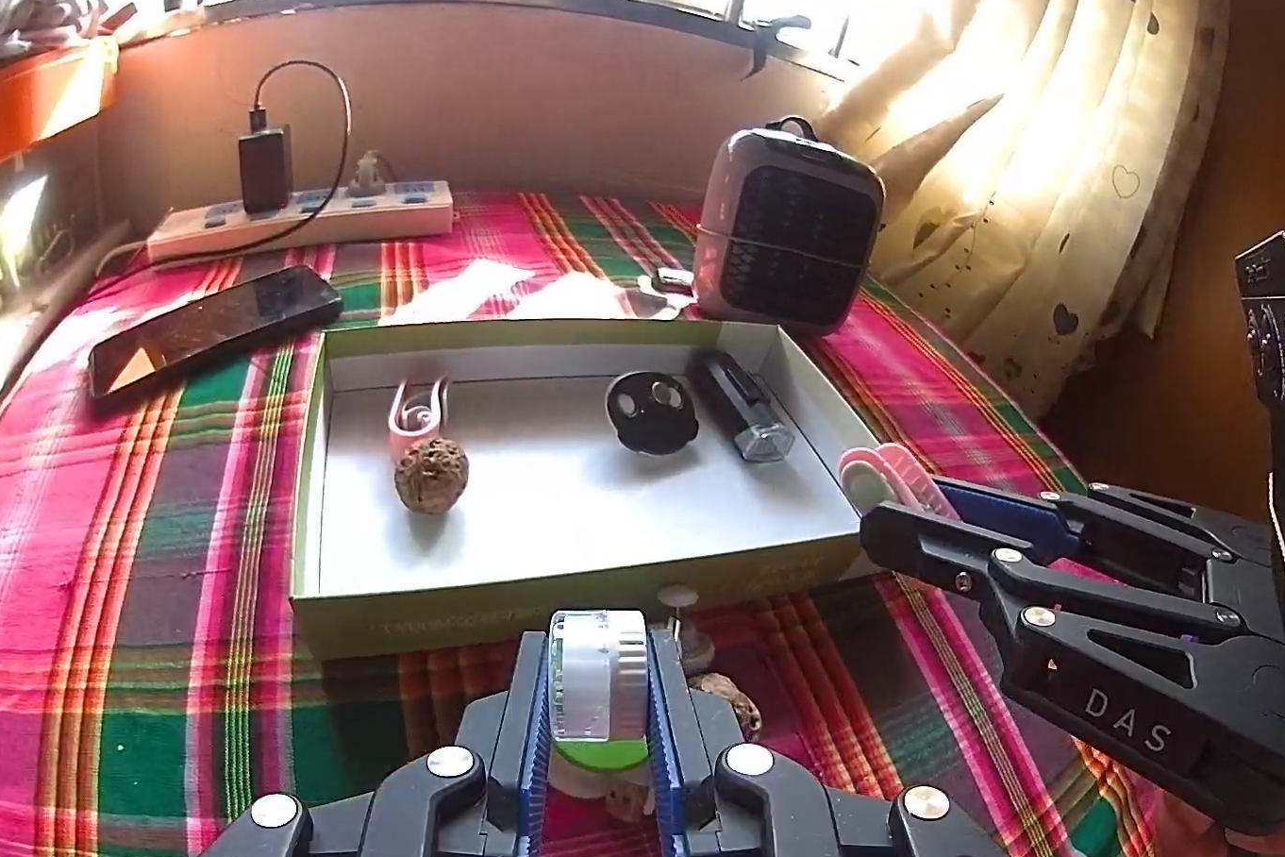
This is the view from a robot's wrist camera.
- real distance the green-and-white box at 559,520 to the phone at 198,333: 236 millimetres
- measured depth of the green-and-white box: 227 millimetres
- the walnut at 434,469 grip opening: 29 millimetres
